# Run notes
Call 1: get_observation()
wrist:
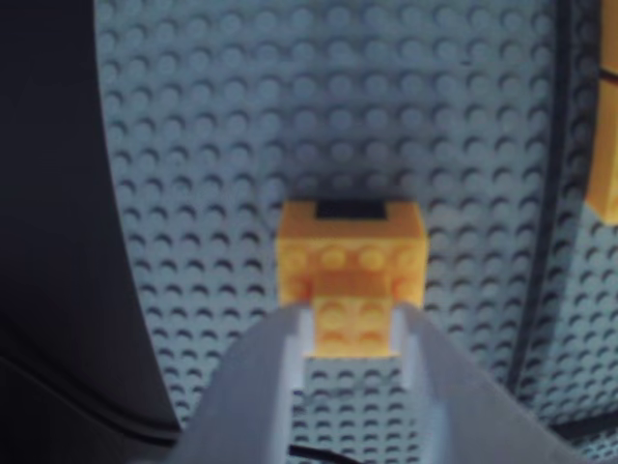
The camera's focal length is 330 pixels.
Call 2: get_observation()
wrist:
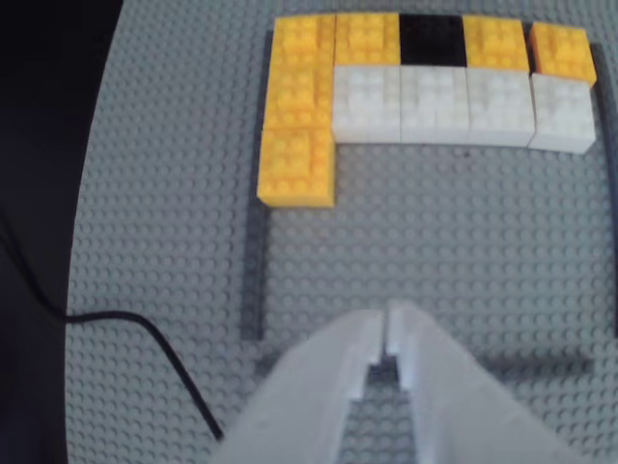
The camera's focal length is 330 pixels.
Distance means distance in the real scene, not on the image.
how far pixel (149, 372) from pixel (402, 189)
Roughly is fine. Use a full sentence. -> The real-world distance between pixel (149, 372) and pixel (402, 189) is approximately 144 mm.
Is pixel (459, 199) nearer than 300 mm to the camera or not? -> yes
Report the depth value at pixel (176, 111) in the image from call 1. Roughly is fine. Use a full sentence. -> In camera coordinates, pixel (176, 111) in the image from call 1 has a depth of 121 mm.
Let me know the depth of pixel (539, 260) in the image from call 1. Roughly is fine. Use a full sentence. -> From where the picture was taken, pixel (539, 260) in the image from call 1 is about 142 mm away.
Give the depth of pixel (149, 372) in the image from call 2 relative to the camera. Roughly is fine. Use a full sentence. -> The distance between the lens and pixel (149, 372) in the image from call 2 is 159 mm.
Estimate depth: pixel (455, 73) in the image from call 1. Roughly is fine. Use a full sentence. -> Looking through the camera, pixel (455, 73) in the image from call 1 is about 113 mm away.
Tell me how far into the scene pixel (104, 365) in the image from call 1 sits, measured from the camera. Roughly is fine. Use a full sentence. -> Seen from the camera, pixel (104, 365) in the image from call 1 lies at a depth of 177 mm.
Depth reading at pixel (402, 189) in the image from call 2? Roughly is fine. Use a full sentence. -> Pixel (402, 189) in the image from call 2 lies at roughly 150 mm from the camera.
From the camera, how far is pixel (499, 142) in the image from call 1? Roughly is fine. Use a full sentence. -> Pixel (499, 142) in the image from call 1 appears at a camera distance of 122 mm.
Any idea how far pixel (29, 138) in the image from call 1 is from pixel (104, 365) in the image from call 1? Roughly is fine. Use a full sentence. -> As the crow flies, pixel (29, 138) in the image from call 1 to pixel (104, 365) in the image from call 1 is 114 mm.
